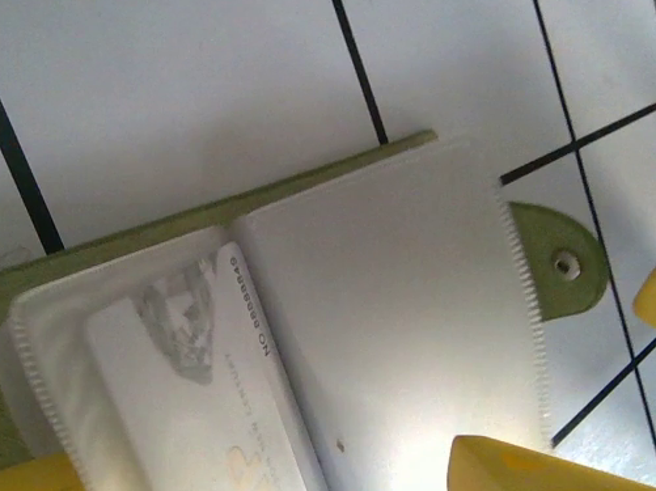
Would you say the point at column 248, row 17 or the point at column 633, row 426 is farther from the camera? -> The point at column 633, row 426 is deeper.
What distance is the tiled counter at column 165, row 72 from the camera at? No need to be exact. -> 5 inches or so.
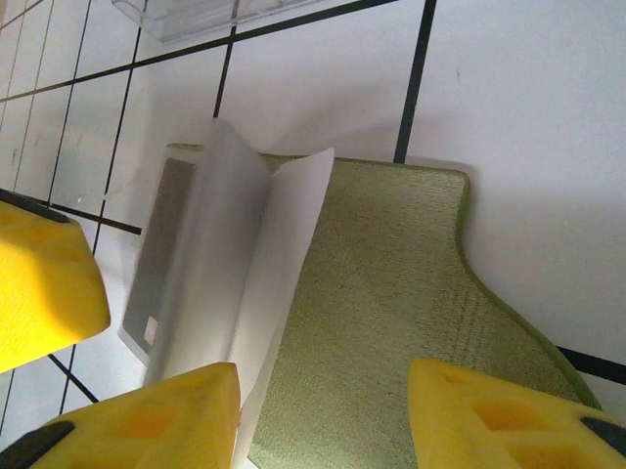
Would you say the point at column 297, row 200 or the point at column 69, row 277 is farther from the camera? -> The point at column 297, row 200 is deeper.
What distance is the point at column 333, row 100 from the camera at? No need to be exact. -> 5 inches or so.
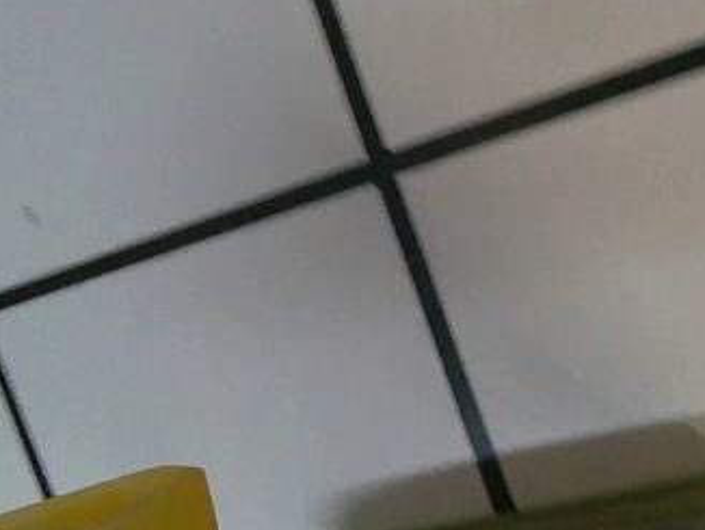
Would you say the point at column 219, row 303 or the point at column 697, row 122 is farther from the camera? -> The point at column 219, row 303 is deeper.
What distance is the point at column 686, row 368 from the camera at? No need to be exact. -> 5 inches or so.
